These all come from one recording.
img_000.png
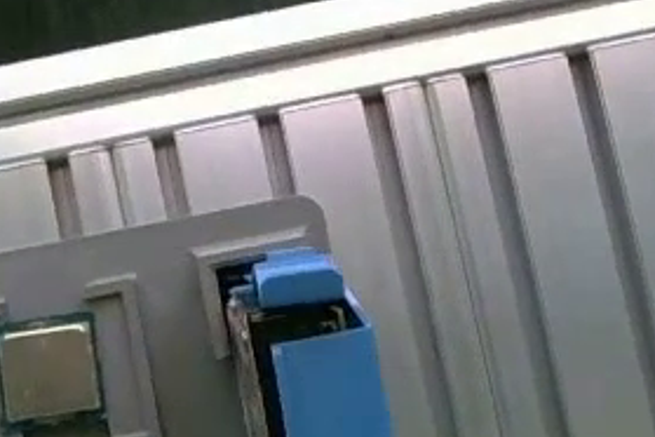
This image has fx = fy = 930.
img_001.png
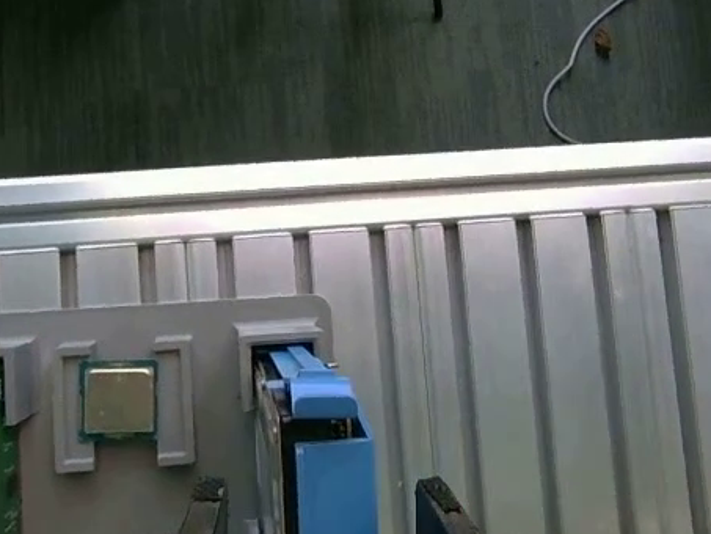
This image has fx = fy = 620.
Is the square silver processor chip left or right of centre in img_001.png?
left
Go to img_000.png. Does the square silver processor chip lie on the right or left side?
left
